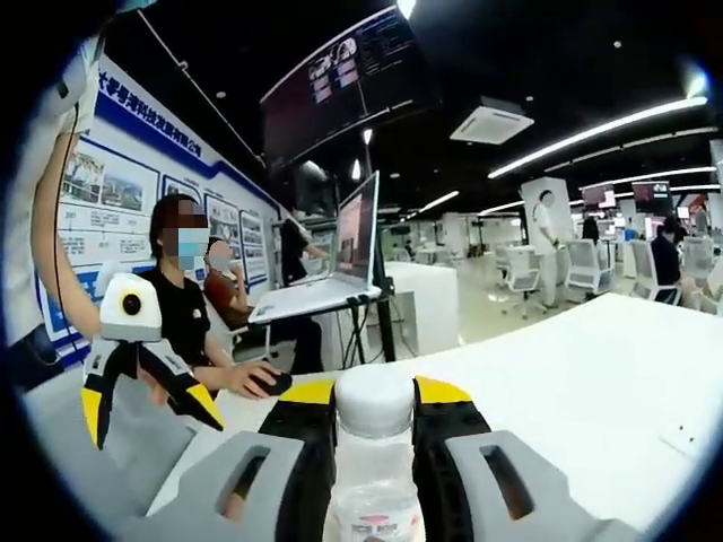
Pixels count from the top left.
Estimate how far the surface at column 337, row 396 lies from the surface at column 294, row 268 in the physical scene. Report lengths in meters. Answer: 2.098 meters.
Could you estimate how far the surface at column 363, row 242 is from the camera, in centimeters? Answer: 51.0 centimeters.
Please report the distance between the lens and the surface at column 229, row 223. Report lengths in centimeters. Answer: 281.7 centimeters.
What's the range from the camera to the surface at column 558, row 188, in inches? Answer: 144.3 inches.
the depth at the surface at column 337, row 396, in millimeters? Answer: 89 millimeters.
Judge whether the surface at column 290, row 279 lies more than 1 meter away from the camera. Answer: Yes.
